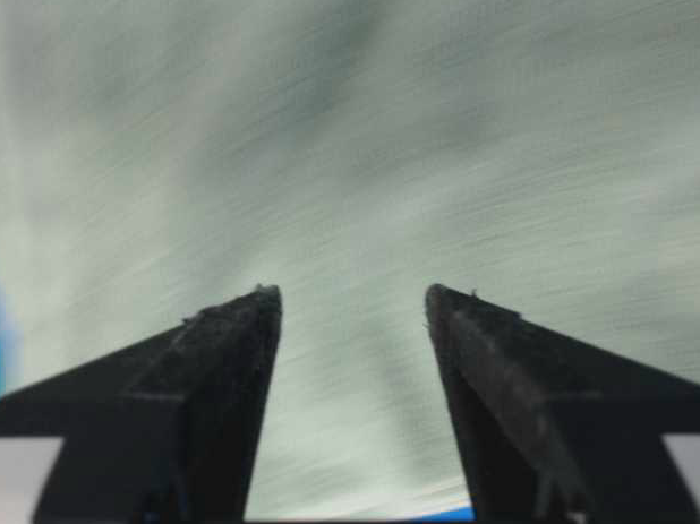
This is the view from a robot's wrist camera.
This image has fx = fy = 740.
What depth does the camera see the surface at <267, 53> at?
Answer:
Depth: 10.5 inches.
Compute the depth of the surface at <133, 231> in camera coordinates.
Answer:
Approximately 11.1 inches.
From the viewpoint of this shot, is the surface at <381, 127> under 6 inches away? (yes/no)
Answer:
no
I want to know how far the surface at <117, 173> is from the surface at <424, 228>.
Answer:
It's about 4.6 inches.
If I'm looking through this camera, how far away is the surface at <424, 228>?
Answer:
Maybe 10.9 inches.
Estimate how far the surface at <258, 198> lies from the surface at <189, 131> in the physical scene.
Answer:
Roughly 1.4 inches in a straight line.
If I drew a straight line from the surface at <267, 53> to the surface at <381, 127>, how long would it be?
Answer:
That's roughly 1.9 inches.
